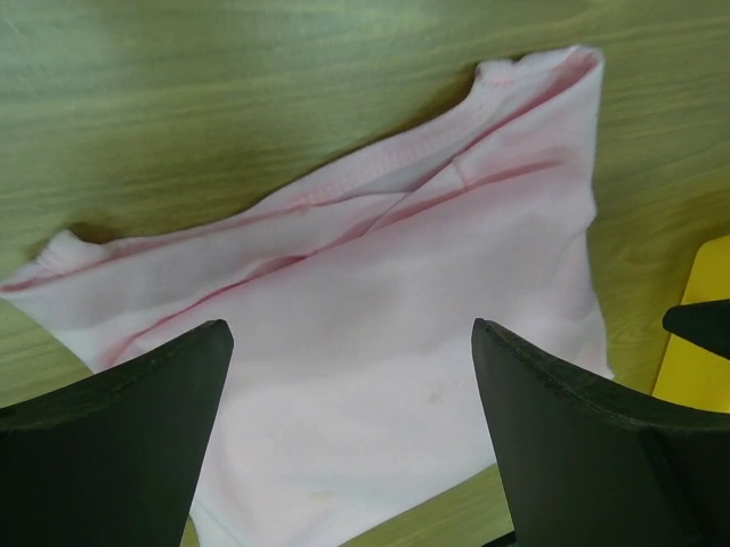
Estimate the distance from the camera to the surface at (290, 481). [cm] Roughly is fine. Number only. 21
Estimate the true distance between the surface at (168, 354) and the surface at (136, 112). [cm] Roughly is fine. Number only. 9
Report the point-to-point distance between the surface at (454, 515) and the surface at (290, 481). [cm] Roughly is fine. Number only. 18
What's the depth to the surface at (215, 381), in cm? Roughly is fine. Number only. 14
Tell me if the surface at (168, 354) is beyond 6.5 centimetres from the camera. yes
Any idea how far the surface at (215, 381) is from the surface at (1, 252), in cm? Roughly is fine. Number only. 9
Work out which of the surface at (454, 515) and the surface at (136, 112) is closer to the camera. surface at (136, 112)
